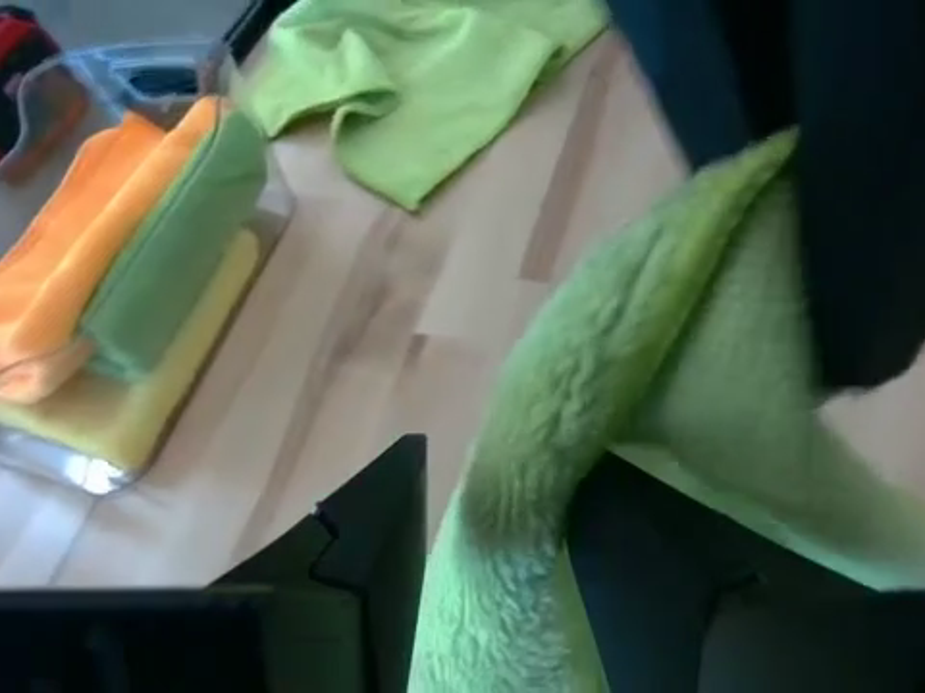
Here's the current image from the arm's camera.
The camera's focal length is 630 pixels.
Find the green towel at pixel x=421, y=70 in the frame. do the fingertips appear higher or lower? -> In the frame, the fingertips appear lower than the green towel at pixel x=421, y=70.
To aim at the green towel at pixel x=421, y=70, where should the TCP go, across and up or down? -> About 2.3 cm to the left and 9.4 cm up.
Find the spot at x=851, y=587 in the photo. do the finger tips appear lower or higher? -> In the photo, the finger tips appear higher than the spot at x=851, y=587.
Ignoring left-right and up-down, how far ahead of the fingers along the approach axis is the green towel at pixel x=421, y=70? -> Around 40.3 cm to go.
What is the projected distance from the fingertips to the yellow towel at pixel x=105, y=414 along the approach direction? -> It's 20.2 cm.
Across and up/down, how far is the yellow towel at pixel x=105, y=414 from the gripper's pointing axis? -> The sideways and vertical offset from the gripper's axis to the yellow towel at pixel x=105, y=414 is 18.8 cm to the left and 8.9 cm down.
